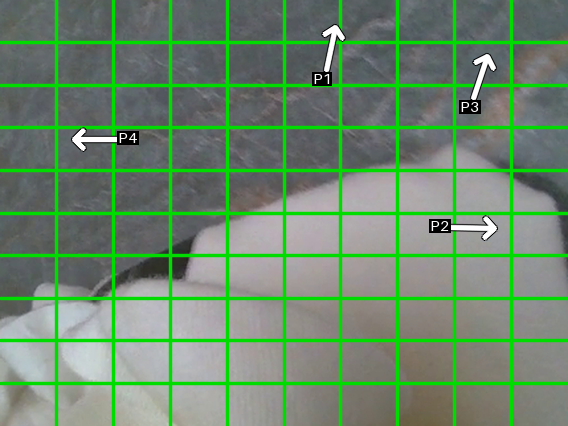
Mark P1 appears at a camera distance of fourteen centimetres.
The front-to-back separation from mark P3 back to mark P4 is thirteen centimetres.
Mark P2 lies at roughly ten centimetres from the camera.
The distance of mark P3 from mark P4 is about nineteen centimetres.
